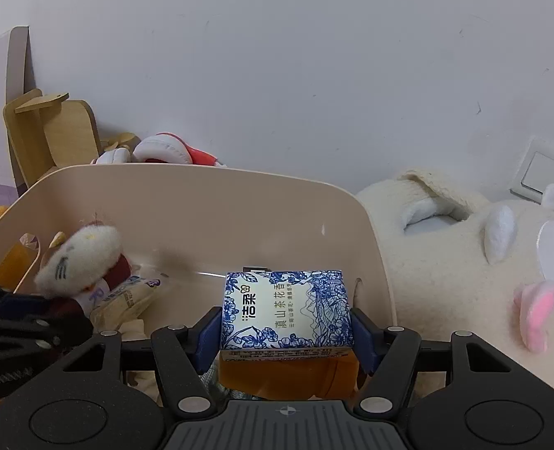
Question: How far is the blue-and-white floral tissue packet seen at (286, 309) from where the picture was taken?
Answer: 5.1 in.

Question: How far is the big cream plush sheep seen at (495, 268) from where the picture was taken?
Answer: 6.2 in.

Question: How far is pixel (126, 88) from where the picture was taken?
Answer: 14.7 in.

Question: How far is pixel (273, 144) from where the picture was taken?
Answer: 15.1 in.

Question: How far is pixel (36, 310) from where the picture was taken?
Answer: 5.6 in.

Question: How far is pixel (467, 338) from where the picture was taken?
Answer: 3.1 in.

